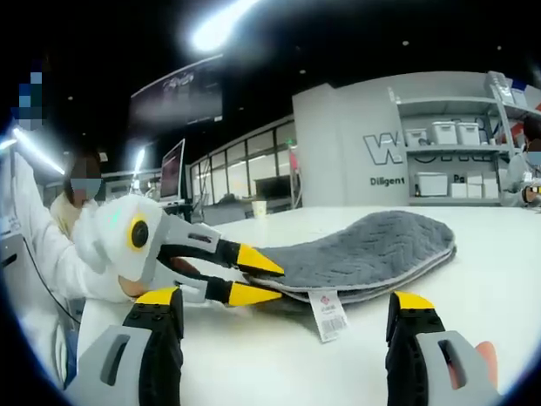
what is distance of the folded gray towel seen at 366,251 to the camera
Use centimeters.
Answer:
23.3 cm
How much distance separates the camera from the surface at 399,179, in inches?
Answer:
82.9 in
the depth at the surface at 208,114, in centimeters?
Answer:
64.9 cm
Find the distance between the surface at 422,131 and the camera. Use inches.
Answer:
56.5 in
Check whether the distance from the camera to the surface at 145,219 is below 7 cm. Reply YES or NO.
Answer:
NO
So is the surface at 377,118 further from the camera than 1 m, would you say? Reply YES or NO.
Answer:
YES
